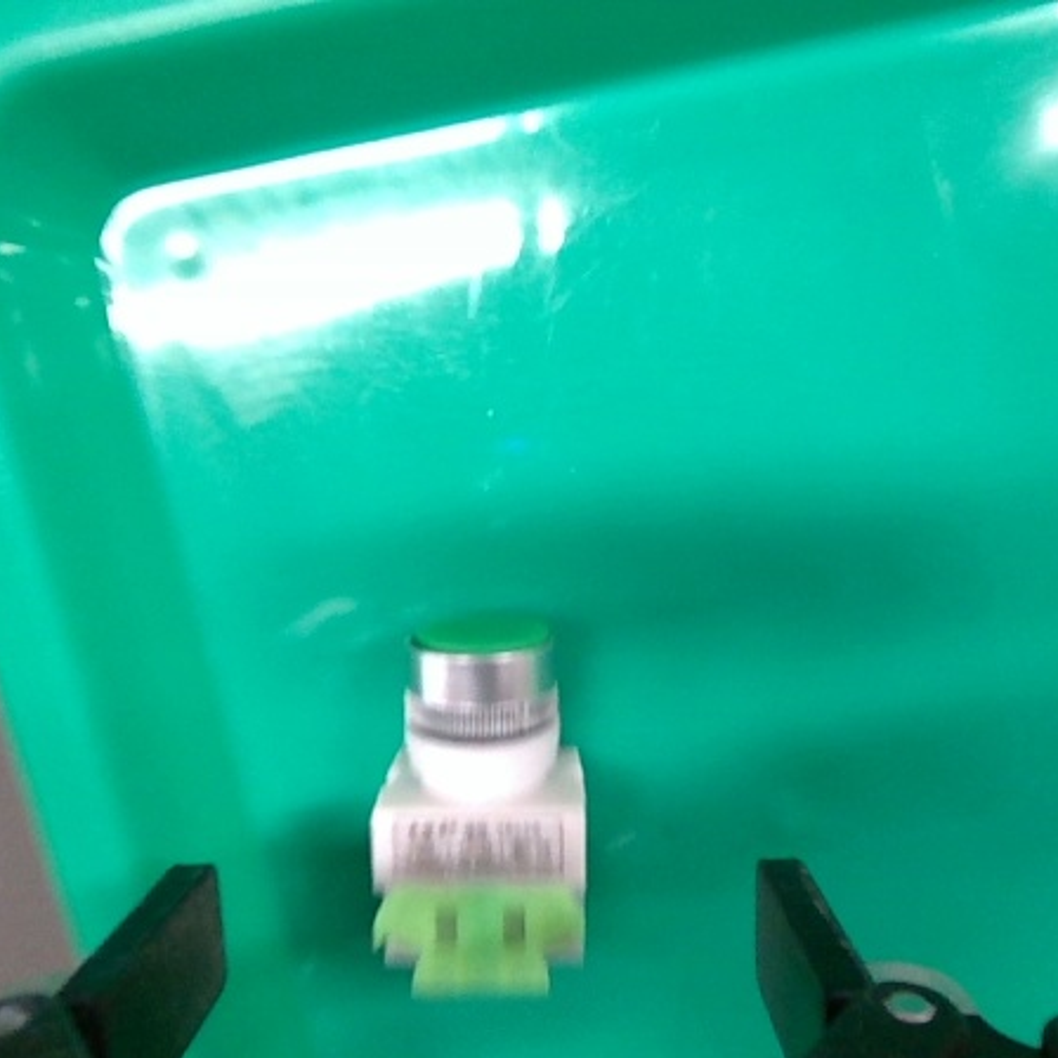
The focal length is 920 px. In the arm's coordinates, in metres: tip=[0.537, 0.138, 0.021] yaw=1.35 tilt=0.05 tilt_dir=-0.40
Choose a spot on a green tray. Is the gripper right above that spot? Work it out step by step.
Green tray: at (830, 355)
Spot straight below the gripper: (492, 922)
Offset right in the picture ≈ 0.065 m
Offset up in the picture ≈ 0.101 m
Picture right, in the arm's axes = (cos(yaw), sin(yaw)) = (cos(1.35), sin(1.35)) = (0.219, 0.976)
Picture up, in the arm's axes = (-sin(yaw), cos(yaw)) = (-0.976, 0.219)
Move = offset right × picture right + offset up × picture up = 0.065 × (0.219, 0.976) + 0.101 × (-0.976, 0.219) = (-0.084, 0.086) m
Goal = tip + move = (0.537, 0.138) + (-0.084, 0.086) = (0.453, 0.224) m
Length of the move = √((-0.084)² + 0.086²) = 0.120 m
Lined up (within 0.02 m)? 0.120 ≥ 0.02, so no
